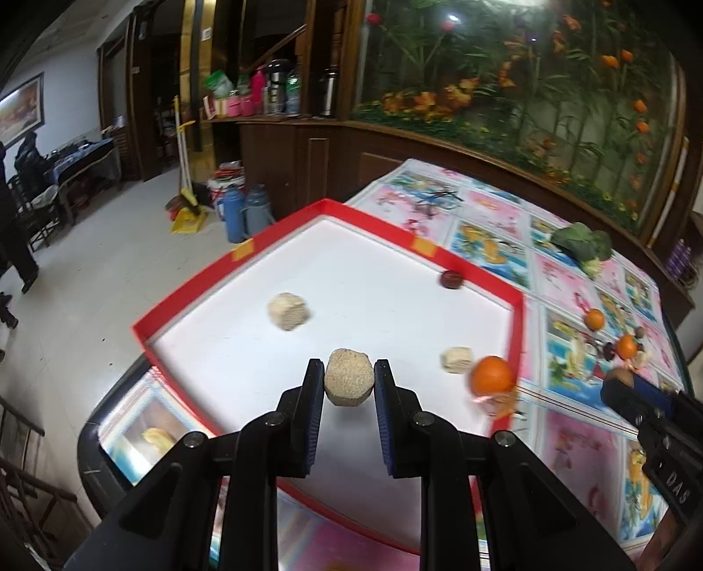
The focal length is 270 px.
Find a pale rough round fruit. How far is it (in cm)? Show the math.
Pixel: (289, 312)
Edges: (271, 320), (303, 300)
Size in the image = sqrt((303 - 271)**2 + (320 - 300)**2) = 38 px
True size ~ 2.9 cm
Depth = focal length * true size / size in the image = 270 * 2.9 / 38 = 20.6 cm
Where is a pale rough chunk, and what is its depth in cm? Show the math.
Pixel: (347, 373)
Edges: (347, 406), (350, 350)
Size in the image = sqrt((350 - 347)**2 + (406 - 350)**2) = 56 px
True size ~ 2.5 cm
Depth = focal length * true size / size in the image = 270 * 2.5 / 56 = 12.1 cm
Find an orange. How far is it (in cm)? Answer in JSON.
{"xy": [491, 375], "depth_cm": 17.1}
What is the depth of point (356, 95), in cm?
114.5
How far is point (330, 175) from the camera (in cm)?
143.7
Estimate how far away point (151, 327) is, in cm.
17.2
